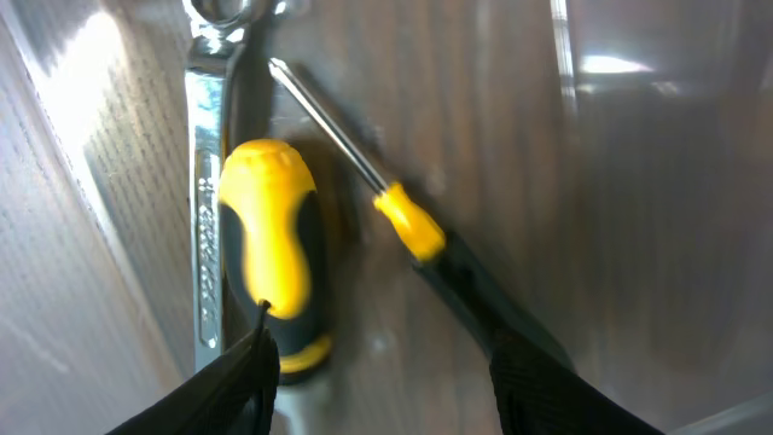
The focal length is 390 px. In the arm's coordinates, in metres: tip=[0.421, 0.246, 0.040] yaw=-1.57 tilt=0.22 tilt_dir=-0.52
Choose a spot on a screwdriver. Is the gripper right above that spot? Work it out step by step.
Screwdriver: at (447, 264)
Where the gripper would land: (367, 278)
Offset right in the image ≈ 0.027 m
Offset up in the image ≈ 0.009 m
Image right, in the arm's axes = (cos(yaw), sin(yaw)) = (cos(-1.57), sin(-1.57)) = (0.001, -1.000)
Image up, in the arm's axes = (-sin(yaw), cos(yaw)) = (1.000, 0.001)
Move = offset right · image right + offset up · image up = 0.027 · (0.001, -1.000) + 0.009 · (1.000, 0.001) = (0.009, -0.027) m
Goal = tip + move = (0.421, 0.246) + (0.009, -0.027) = (0.430, 0.219) m
Distance to move = √(0.009² + (-0.027)²) = 0.028 m
Lined up (within 0.02 m)? 0.028 ≥ 0.02, so no
